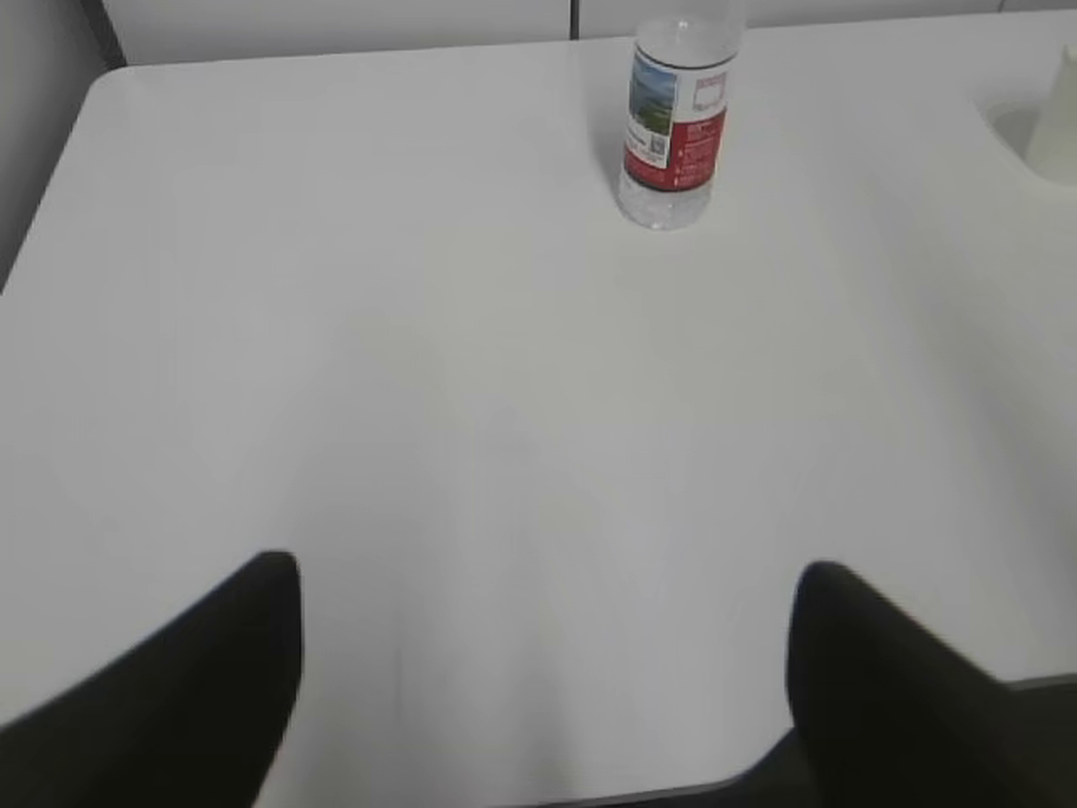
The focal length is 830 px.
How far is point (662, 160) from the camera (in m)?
0.521
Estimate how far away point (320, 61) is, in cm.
70.6
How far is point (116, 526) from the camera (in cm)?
41.7
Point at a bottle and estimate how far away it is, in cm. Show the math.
Pixel: (685, 51)
Edge pixels: (630, 101), (725, 120)
Apparent span = sqrt((725 - 630)^2 + (120 - 101)^2) = 97 px
Physical span ≈ 5.8 cm
Distance = focal length * physical span / apparent span = 830 * 5.8 / 97 = 49.6 cm
